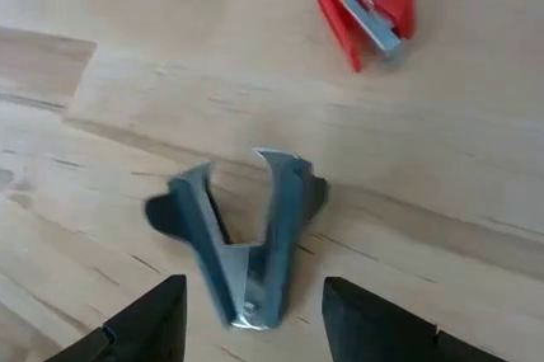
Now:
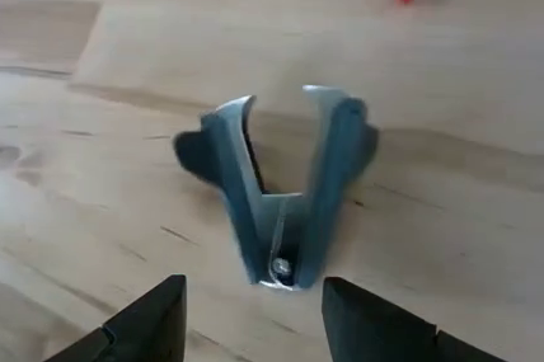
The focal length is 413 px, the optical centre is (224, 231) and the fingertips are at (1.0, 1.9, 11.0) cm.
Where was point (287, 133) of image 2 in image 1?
[251, 181]
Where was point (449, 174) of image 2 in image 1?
[381, 229]
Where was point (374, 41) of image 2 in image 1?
[328, 103]
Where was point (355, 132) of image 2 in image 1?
[299, 190]
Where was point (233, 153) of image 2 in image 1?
[198, 209]
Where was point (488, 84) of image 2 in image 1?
[421, 151]
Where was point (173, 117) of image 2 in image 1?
[151, 156]
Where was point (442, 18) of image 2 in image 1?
[390, 88]
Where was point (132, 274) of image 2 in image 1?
[106, 297]
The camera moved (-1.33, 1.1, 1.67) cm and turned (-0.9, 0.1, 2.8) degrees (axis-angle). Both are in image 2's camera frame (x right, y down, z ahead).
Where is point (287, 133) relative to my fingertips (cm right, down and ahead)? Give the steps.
In image 1: (251, 181)
Lens distortion: small
Corrected for the turn = (251, 181) rotated by (0.9, -0.1, -2.8) degrees = (248, 173)
Parallax in y = 173 − 133 = 40 px
Pixels from centre = 173 − 231 = -58 px
Depth = (focal length × move down − pixels from centre × move ahead) ÷ parallax = (413 × 1.1 − (-58) × 1.67) ÷ 40 = (454.3 − (-96.86)) ÷ 40 = 551.16 ÷ 40 = 13.8 cm
Right of the camera = (x − centre x) × depth ÷ focal length = (287 − 224) × 13.8 ÷ 413 = 2.1 cm
Down from the camera = (y − centre y) × depth ÷ focal length = (133 − 231) × 13.8 ÷ 413 = -3.3 cm
Offset = (right, down, depth) − fingertips = (2.1, -3.3, 13.8) − (1.0, 1.9, 11.0) = (1.1, -5.2, 2.8) cm
Between the fingers? no
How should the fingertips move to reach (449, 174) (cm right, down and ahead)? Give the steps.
In image 1: (381, 229)
Lens distortion: small
Corrected for the turn = (381, 229) rotated by (0.9, -0.1, -2.8) degrees = (380, 215)
Parallax in x = 380 − 449 = -69 px
Pixels from centre = 380 − 224 = 156 px
Depth = (focal length × move right − pixels from centre × move ahead) ÷ parallax = (413 × (-1.33) − 156 × 1.67) ÷ (-69) = (-549.29 − 260.52) ÷ (-69) = -809.81 ÷ (-69) = 11.7 cm
Right of the camera = (x − centre x) × depth ÷ focal length = (449 − 224) × 11.7 ÷ 413 = 6.4 cm
Down from the camera = (y − centre y) × depth ÷ focal length = (174 − 231) × 11.7 ÷ 413 = -1.6 cm
Offset = (right, down, depth) − fingertips = (6.4, -1.6, 11.7) − (1.0, 1.9, 11.0) = (5.4, -3.5, 0.7) cm
Between the fingers? no
